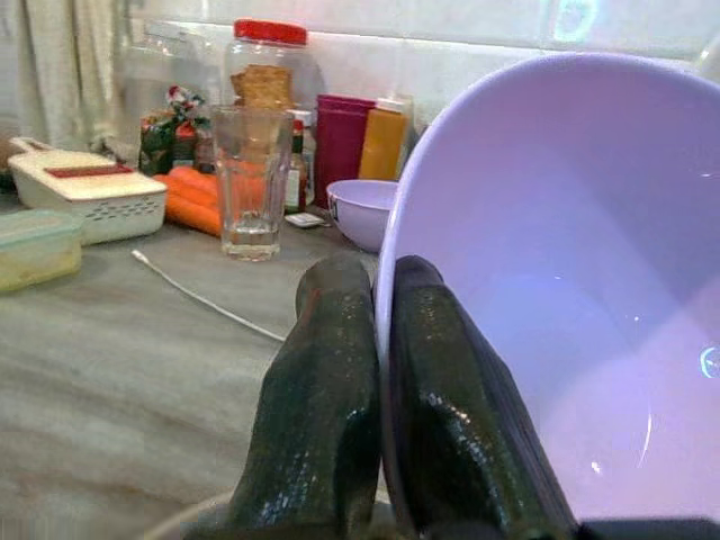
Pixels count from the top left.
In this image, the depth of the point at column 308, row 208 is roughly 64.1cm.
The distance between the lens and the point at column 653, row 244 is 13.8cm.
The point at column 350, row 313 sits 7.0cm from the camera.
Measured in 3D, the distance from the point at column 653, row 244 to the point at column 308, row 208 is 53.4cm.
